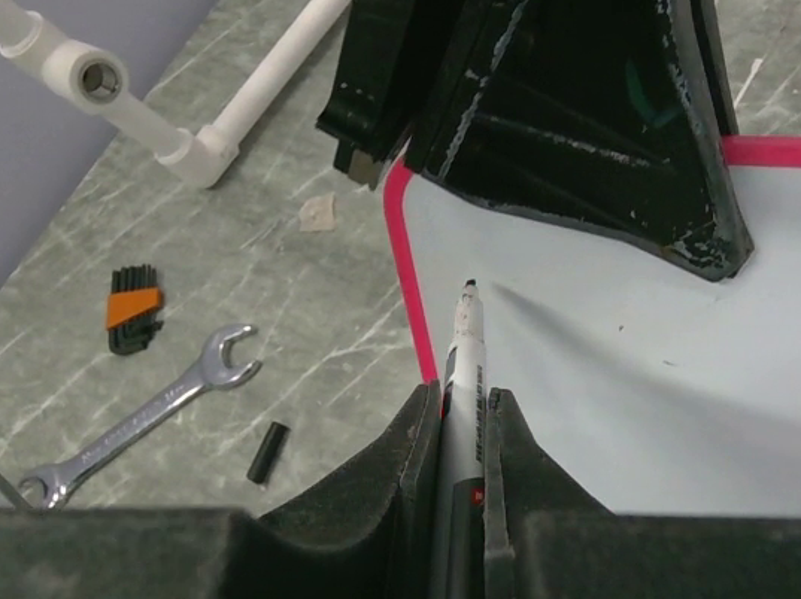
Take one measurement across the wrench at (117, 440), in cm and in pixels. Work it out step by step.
Real size ≈ 18.3 cm
Edges: (40, 499), (229, 357)
Apparent size = √((229 − 40)² + (499 − 357)²) = 236 px
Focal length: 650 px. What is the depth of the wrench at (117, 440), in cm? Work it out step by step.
Depth = focal length × real size ÷ apparent size = 650 × 18.3 ÷ 236 = 50.4 cm
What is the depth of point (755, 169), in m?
0.153
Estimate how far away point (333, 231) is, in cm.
49.4
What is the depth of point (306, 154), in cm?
53.0
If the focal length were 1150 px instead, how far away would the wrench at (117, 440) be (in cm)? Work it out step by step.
Depth = focal length × real size ÷ apparent size = 1150 × 18.3 ÷ 236 = 89.2 cm
